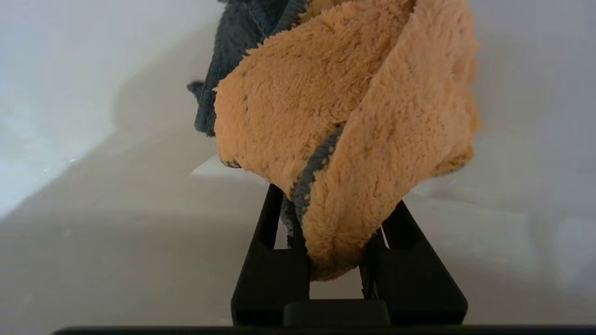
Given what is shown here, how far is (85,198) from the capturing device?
0.173m

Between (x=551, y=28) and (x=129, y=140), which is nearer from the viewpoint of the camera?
(x=551, y=28)

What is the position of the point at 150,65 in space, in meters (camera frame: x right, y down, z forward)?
(-0.073, -0.052, 0.147)

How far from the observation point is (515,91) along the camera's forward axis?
0.119 metres

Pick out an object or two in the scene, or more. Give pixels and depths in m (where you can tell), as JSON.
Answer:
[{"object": "glossy off-white sink basin", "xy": [92, 209], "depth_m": 0.175}, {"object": "orange fluffy towel", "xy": [353, 117]}]

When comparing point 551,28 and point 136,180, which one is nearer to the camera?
point 551,28

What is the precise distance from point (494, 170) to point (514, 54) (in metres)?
0.050

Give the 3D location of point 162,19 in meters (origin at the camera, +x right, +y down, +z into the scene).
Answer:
(-0.061, -0.069, 0.134)

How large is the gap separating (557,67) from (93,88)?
20.5cm

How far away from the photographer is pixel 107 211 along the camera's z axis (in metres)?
0.175

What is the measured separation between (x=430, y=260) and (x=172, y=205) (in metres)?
0.138

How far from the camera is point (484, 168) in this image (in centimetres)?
13.7

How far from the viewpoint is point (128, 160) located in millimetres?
162

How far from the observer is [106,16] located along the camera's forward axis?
0.447 feet

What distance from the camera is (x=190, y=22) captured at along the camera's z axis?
0.443ft

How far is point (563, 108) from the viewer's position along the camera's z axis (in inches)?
4.65

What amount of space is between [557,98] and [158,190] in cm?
18.9
